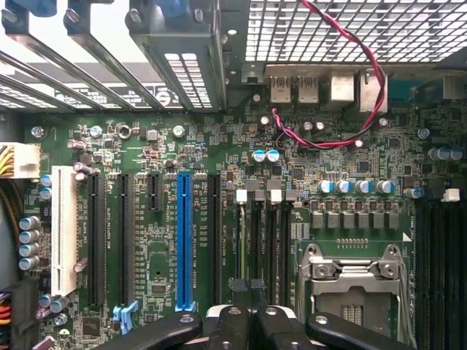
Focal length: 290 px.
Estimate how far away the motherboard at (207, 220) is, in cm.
20.7
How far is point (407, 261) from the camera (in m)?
0.202
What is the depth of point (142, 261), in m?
0.204
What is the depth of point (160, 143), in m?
0.204
